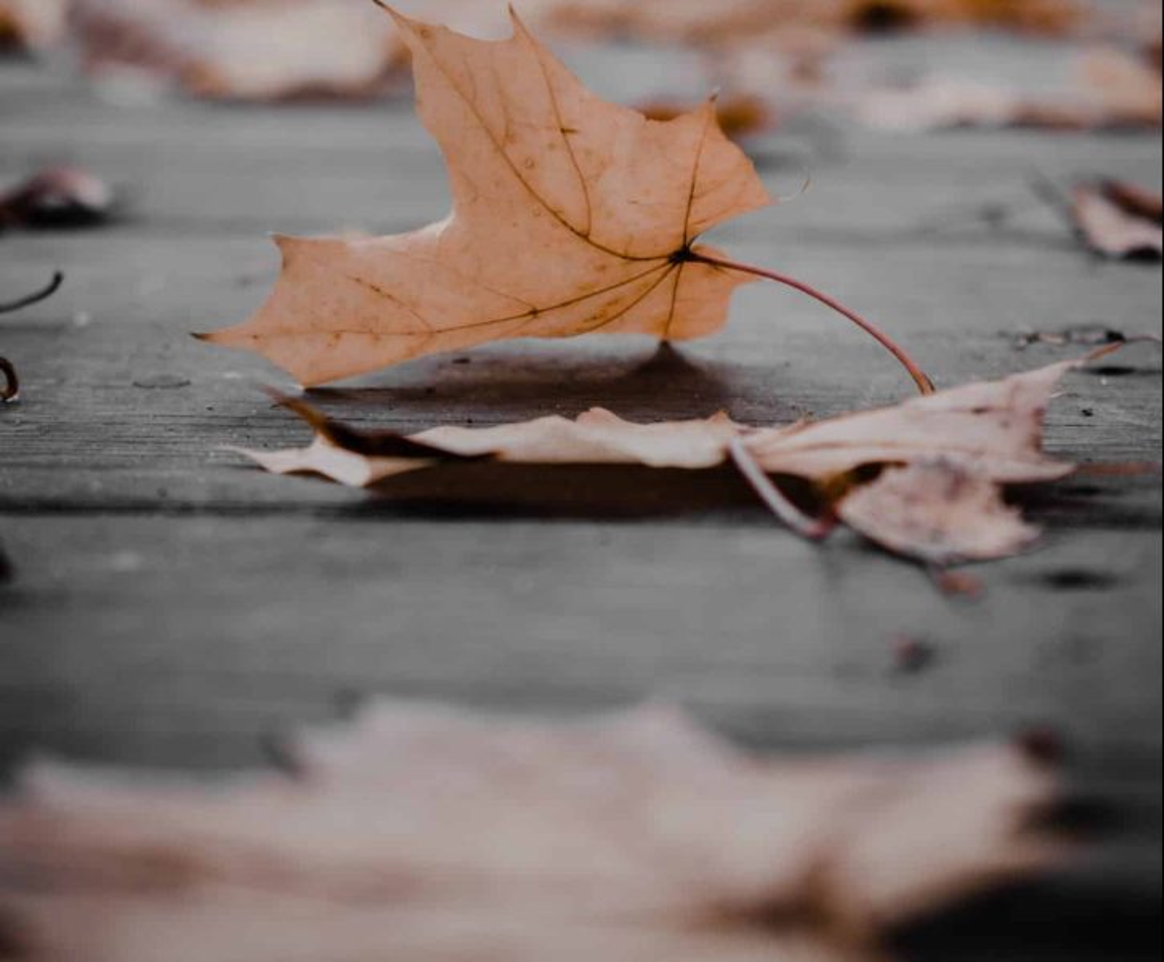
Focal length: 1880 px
- depth of the leaf stem located at x=829, y=302
Use inches. Reply in plain English.
- Roughly 12.4 inches.
